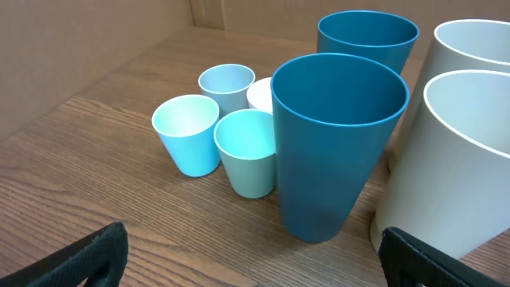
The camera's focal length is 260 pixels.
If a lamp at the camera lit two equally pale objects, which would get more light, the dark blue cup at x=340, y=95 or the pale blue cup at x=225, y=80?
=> the dark blue cup
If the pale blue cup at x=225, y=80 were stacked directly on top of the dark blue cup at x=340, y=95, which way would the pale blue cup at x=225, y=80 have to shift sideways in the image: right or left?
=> right
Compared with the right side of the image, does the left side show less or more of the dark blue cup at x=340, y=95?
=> less
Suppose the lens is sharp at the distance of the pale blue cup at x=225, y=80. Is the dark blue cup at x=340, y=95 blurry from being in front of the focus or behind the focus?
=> in front of the focus
